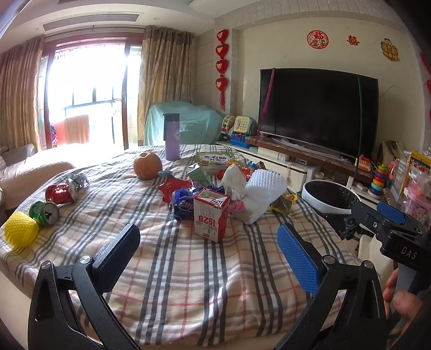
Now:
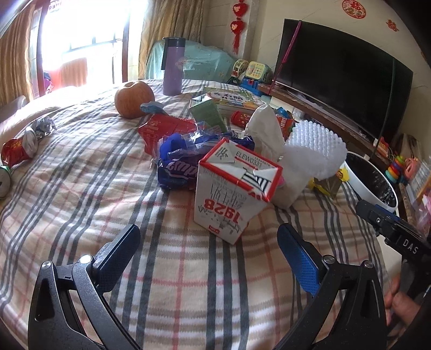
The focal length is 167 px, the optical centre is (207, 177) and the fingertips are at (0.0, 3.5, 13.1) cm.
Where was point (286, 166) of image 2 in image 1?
[248, 199]
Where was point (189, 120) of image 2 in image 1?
[188, 180]
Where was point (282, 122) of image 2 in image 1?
[251, 172]
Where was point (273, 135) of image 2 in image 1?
[238, 183]
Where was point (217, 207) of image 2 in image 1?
[204, 219]
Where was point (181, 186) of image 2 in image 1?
[187, 217]
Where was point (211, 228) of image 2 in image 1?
[204, 234]
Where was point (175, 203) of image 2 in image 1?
[184, 225]
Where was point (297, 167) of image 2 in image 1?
[255, 199]
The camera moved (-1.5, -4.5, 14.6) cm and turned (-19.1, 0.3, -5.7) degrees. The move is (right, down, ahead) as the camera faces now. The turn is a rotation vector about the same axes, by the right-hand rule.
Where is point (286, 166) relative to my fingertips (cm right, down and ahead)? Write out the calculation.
Same point in image 1: (248, 199)
Lens distortion: too large to triangulate
Depth by eye ≈ 19.5 cm
Right of the camera ≈ 10.1 cm
Down from the camera ≈ -1.4 cm
From the fingertips = (right, down, depth) − fingertips = (10.1, -1.4, 19.5) − (0.0, 3.5, 13.1) = (10.1, -4.9, 6.4) cm
Between the fingers? no
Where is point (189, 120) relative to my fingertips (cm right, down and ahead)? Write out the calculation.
Same point in image 1: (188, 180)
Lens distortion: small
Corrected for the turn = (188, 180) rotated by (19.1, -0.3, 5.7) degrees = (189, 120)
Shift in x = 189 − 189 = 0 px, too small to triangulate
Depth by eye ≈ 21.1 cm
Right of the camera ≈ -2.4 cm
Down from the camera ≈ -7.5 cm
From the fingertips = (right, down, depth) − fingertips = (-2.4, -7.5, 21.1) − (0.0, 3.5, 13.1) = (-2.4, -11.0, 8.0) cm
Between the fingers? no
